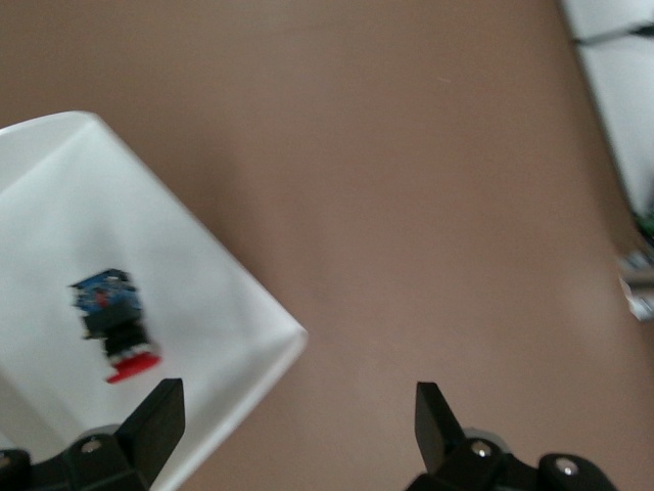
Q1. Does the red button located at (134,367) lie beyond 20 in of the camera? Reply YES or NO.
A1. NO

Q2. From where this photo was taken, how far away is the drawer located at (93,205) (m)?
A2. About 0.324 m.

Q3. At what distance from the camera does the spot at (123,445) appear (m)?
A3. I'd say 0.113 m.

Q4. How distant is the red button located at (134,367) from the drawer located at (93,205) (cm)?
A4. Around 13.7 cm.

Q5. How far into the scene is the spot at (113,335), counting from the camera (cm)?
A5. 30.2 cm from the camera.

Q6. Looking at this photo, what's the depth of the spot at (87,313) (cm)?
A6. Roughly 30.2 cm.

